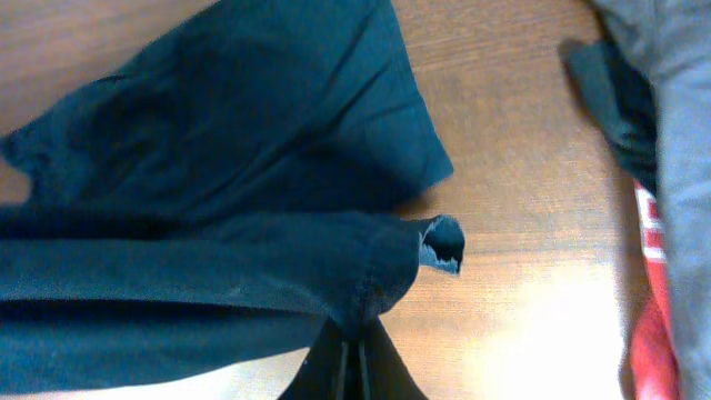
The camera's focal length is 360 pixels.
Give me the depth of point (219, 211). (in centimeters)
36.7 centimeters
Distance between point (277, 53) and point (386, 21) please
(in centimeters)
11.3 centimeters
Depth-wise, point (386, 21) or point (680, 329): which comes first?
Point (680, 329)
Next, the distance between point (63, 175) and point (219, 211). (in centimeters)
24.3 centimeters
